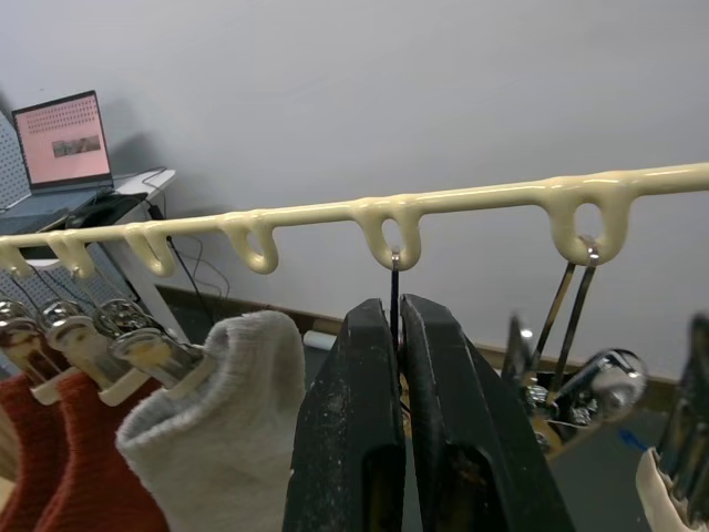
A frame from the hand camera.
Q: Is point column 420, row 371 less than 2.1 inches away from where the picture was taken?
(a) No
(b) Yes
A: a
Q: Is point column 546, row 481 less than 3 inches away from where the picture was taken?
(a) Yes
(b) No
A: a
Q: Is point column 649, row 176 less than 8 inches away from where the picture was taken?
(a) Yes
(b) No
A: a
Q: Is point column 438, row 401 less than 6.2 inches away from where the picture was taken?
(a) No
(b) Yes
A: b
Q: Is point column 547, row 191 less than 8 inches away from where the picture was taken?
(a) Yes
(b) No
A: a
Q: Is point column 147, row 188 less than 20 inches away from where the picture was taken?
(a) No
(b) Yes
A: a
